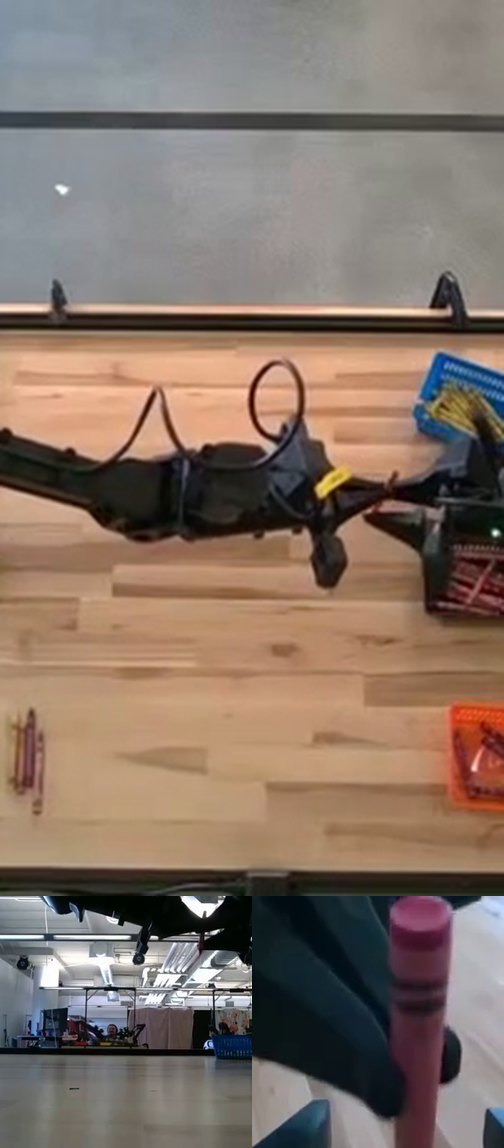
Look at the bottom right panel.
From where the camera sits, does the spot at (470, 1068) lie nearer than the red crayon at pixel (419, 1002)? no
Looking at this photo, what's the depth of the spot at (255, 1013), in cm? 10.5 centimetres
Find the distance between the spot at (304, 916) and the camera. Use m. 0.110 metres
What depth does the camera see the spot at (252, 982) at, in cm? 9.6 centimetres
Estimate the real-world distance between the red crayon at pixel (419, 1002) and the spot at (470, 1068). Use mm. 348 millimetres
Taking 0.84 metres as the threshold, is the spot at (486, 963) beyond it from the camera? no
